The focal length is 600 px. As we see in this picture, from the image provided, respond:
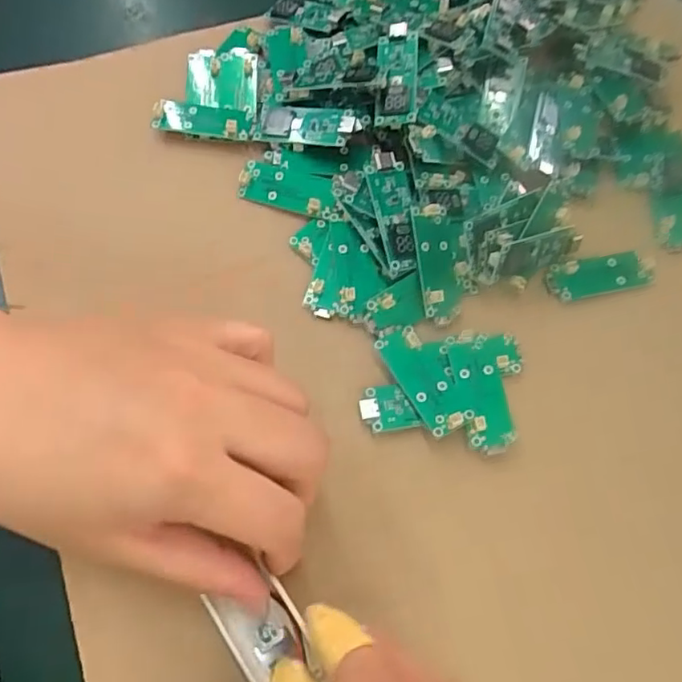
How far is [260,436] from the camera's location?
0.176m

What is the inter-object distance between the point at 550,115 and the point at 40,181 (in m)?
0.258

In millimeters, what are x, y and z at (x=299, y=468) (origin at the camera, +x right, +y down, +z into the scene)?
(-13, 40, 185)

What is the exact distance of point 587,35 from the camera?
311mm

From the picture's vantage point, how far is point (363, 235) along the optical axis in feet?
0.866

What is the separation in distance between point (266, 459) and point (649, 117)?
262 millimetres

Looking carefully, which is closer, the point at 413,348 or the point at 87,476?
the point at 87,476

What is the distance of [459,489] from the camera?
0.766 feet

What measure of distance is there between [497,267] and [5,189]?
24.5cm

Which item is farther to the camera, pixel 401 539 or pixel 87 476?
pixel 401 539

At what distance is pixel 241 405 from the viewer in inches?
6.94

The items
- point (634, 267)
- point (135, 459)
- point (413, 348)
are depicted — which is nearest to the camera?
point (135, 459)

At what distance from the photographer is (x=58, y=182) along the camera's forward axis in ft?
0.997

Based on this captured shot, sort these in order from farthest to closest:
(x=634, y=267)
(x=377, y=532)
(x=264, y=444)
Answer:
1. (x=634, y=267)
2. (x=377, y=532)
3. (x=264, y=444)

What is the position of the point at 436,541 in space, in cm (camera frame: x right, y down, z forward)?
(3.6, 7.6, 22.7)

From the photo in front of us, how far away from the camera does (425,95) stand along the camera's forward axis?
0.279m

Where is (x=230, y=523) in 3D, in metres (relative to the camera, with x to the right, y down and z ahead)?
(-0.031, 0.051, 0.167)

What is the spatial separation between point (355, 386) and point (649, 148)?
19.4 cm

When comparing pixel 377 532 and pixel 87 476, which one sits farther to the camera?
pixel 377 532

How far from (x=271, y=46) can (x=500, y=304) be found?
17.8cm

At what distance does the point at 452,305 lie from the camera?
25.9cm

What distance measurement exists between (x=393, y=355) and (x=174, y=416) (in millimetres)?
110

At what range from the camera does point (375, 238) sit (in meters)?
0.263
